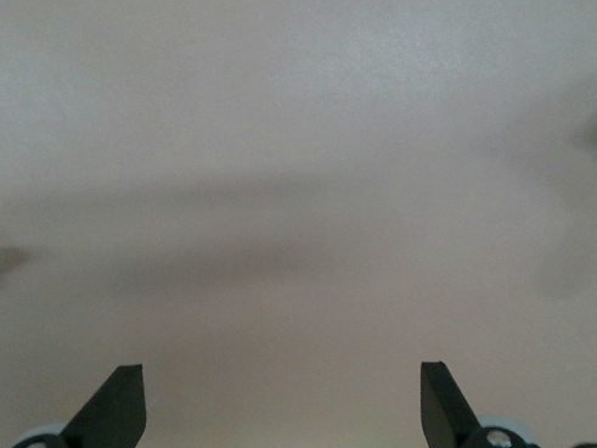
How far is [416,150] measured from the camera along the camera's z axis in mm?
591

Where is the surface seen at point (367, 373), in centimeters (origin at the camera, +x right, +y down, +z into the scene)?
(9.8, 20.8, 66.8)

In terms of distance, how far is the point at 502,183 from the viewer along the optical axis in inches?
23.40

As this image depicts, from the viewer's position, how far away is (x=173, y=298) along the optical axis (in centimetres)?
65.8

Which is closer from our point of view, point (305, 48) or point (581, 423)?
point (305, 48)

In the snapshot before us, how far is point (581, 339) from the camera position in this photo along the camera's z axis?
25.09 inches

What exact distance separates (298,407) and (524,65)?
1.804 ft

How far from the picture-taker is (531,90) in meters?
0.56

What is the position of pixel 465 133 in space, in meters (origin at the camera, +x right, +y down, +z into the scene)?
(0.211, -0.115, 0.583)

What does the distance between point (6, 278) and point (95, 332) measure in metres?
0.14

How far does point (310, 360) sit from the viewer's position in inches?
26.30

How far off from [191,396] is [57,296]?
0.23m

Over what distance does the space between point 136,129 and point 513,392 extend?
0.63 meters

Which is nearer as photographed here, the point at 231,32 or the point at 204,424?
the point at 231,32

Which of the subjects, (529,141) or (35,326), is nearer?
(529,141)

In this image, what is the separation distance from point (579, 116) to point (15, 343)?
0.82 m

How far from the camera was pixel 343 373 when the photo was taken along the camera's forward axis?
67.0cm

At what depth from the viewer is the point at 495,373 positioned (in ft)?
2.15

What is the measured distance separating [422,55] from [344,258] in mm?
277

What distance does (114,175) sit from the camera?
62.1 centimetres

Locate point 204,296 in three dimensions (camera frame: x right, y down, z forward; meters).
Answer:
(-0.127, 0.098, 0.654)
